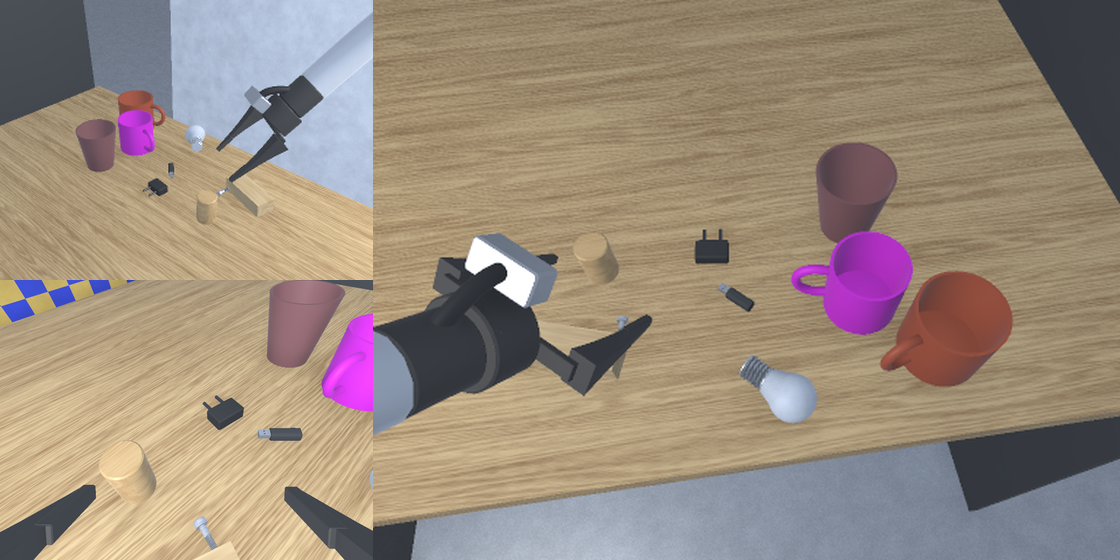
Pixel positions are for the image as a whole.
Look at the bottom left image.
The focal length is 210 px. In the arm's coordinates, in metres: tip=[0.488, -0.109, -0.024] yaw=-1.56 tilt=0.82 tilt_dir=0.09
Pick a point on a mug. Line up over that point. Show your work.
Mug: at (358, 375)
Going straight down, the gripper lands at: (196, 527)
Offset right in the picture ≈ 0.175 m
Offset up in the picture ≈ 0.136 m
Picture right, in the arm's axes = (cos(yaw), sin(yaw)) = (cos(-1.56), sin(-1.56)) = (0.011, -1.000)
Picture up, in the arm's axes = (-sin(yaw), cos(yaw)) = (1.000, 0.011)
Move = offset right × picture right + offset up × picture up = 0.175 × (0.011, -1.000) + 0.136 × (1.000, 0.011) = (0.138, -0.174) m
Target = tip + move = (0.488, -0.109) + (0.138, -0.174) = (0.626, -0.283) m
Length of the move = √(0.138² + (-0.174)²) = 0.222 m
Lined up already (within 0.02 m)? 0.222 ≥ 0.02, so no
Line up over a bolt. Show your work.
Bolt: at (205, 531)
Going straight down, the gripper lands at: (196, 527)
Offset right in the picture ≈ 0.006 m
Offset up in the picture ≈ -0.003 m
Picture right, in the arm's axes = (cos(yaw), sin(yaw)) = (cos(-1.56), sin(-1.56)) = (0.011, -1.000)
Picture up, in the arm's axes = (-sin(yaw), cos(yaw)) = (1.000, 0.011)
Move = offset right × picture right + offset up × picture up = 0.006 × (0.011, -1.000) + (-0.003) × (1.000, 0.011) = (-0.003, -0.006) m
Target = tip + move = (0.488, -0.109) + (-0.003, -0.006) = (0.485, -0.115) m
Length of the move = √((-0.003)² + (-0.006)²) = 0.007 m
Lined up already (within 0.02 m)? 0.007 < 0.02, so yes
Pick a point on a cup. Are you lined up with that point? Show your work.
Cup: at (298, 319)
Going straight down, the gripper lands at: (196, 527)
Offset right in the picture ≈ 0.129 m
Offset up in the picture ≈ 0.209 m
Picture right, in the arm's axes = (cos(yaw), sin(yaw)) = (cos(-1.56), sin(-1.56)) = (0.011, -1.000)
Picture up, in the arm's axes = (-sin(yaw), cos(yaw)) = (1.000, 0.011)
Move = offset right × picture right + offset up × picture up = 0.129 × (0.011, -1.000) + 0.209 × (1.000, 0.011) = (0.210, -0.127) m
Target = tip + move = (0.488, -0.109) + (0.210, -0.127) = (0.698, -0.236) m
Length of the move = √(0.210² + (-0.127)²) = 0.245 m
Lined up (within 0.02 m)? 0.245 ≥ 0.02, so no
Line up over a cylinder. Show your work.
Cylinder: at (128, 471)
Going straight down, the gripper lands at: (196, 527)
Offset right in the picture ≈ -0.050 m
Offset up in the picture ≈ 0.029 m
Picture right, in the arm's axes = (cos(yaw), sin(yaw)) = (cos(-1.56), sin(-1.56)) = (0.011, -1.000)
Picture up, in the arm's axes = (-sin(yaw), cos(yaw)) = (1.000, 0.011)
Move = offset right × picture right + offset up × picture up = -0.050 × (0.011, -1.000) + 0.029 × (1.000, 0.011) = (0.028, 0.050) m
Target = tip + move = (0.488, -0.109) + (0.028, 0.050) = (0.516, -0.059) m
Length of the move = √(0.028² + 0.050²) = 0.057 m
Lined up already (within 0.02 m)? 0.057 ≥ 0.02, so no
